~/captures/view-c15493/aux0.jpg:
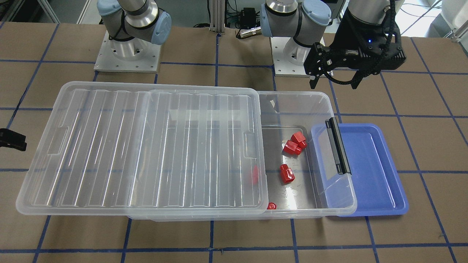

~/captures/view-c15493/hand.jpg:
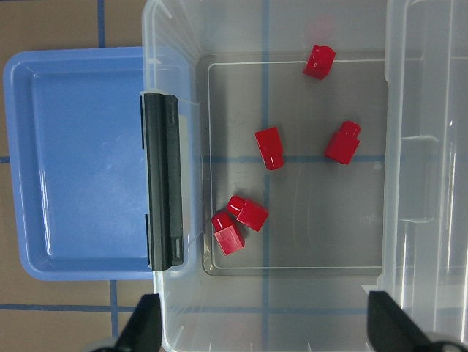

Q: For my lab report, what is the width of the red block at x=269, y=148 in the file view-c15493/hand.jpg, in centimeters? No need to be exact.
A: 3cm
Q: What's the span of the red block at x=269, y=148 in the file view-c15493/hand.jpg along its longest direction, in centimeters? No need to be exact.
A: 6cm
